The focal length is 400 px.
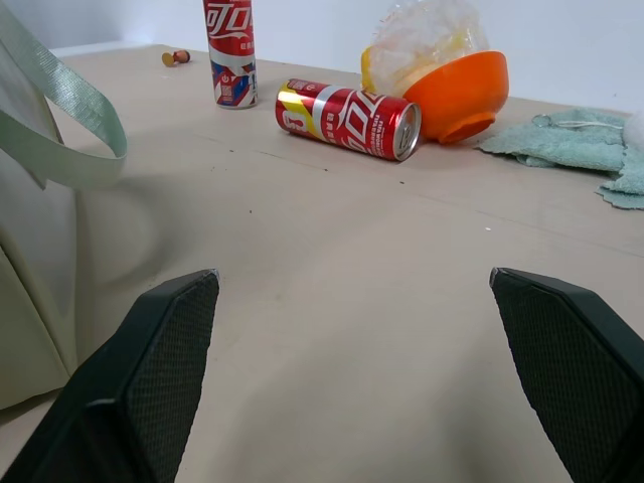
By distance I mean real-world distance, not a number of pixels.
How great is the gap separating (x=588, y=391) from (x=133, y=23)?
1011 millimetres

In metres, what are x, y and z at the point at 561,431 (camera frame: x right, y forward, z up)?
(0.045, 0.073, -0.035)

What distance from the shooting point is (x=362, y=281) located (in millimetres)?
215

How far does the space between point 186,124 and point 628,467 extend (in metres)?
0.44

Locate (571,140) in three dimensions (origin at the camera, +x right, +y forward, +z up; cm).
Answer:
(22.1, 34.2, 8.8)

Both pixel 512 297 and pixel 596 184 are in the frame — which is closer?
pixel 512 297

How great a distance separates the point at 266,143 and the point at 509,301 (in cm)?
31.8

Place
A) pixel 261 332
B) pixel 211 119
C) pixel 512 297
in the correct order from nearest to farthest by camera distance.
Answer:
pixel 512 297 < pixel 261 332 < pixel 211 119

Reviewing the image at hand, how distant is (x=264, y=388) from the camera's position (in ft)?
0.51

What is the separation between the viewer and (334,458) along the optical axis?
0.13 meters

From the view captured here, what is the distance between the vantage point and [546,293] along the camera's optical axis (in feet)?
0.26

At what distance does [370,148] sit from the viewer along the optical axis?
1.144ft

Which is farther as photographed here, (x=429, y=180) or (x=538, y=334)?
(x=429, y=180)

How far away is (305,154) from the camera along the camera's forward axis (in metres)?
0.36

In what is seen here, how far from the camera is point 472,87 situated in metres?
0.36

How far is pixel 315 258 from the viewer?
23.1 cm

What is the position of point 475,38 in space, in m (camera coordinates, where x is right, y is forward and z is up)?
(0.147, 0.365, 0.187)

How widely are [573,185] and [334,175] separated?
0.611 ft

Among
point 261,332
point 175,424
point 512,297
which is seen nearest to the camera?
point 175,424

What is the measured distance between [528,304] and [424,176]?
248 mm

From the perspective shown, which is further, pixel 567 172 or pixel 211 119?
pixel 211 119

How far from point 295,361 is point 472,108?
0.992 ft

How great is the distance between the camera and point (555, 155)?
1.112 feet
